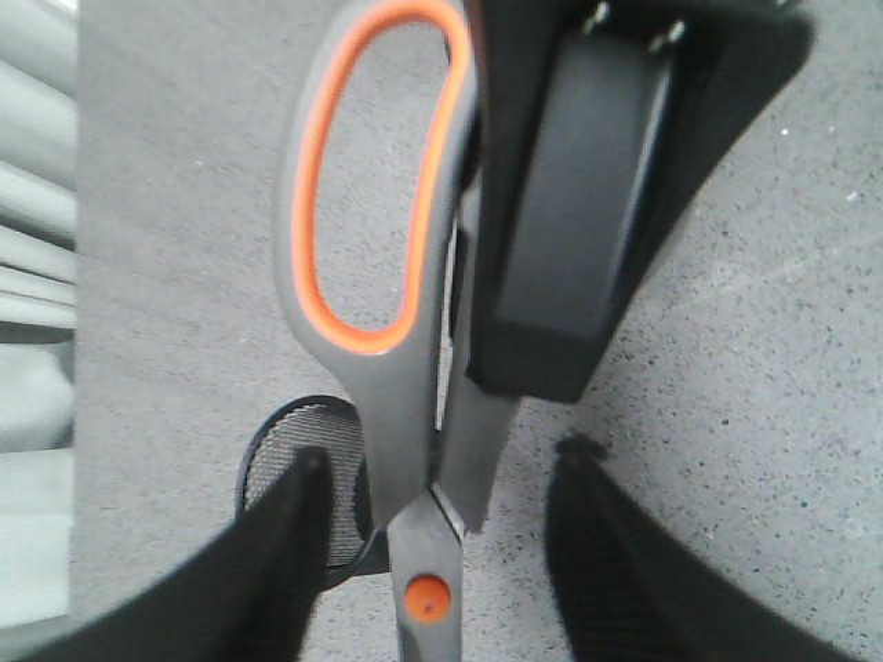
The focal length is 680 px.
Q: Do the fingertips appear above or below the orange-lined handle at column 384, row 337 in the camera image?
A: The fingertips appear below the orange-lined handle at column 384, row 337 in the camera image.
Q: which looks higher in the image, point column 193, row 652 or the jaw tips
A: The jaw tips are higher in the image.
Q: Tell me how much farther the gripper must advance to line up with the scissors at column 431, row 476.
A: Around 1.4 cm forward.
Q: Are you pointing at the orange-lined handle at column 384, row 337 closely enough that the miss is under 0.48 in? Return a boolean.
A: false
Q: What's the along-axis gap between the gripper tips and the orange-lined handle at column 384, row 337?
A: Approximately 1.3 cm.
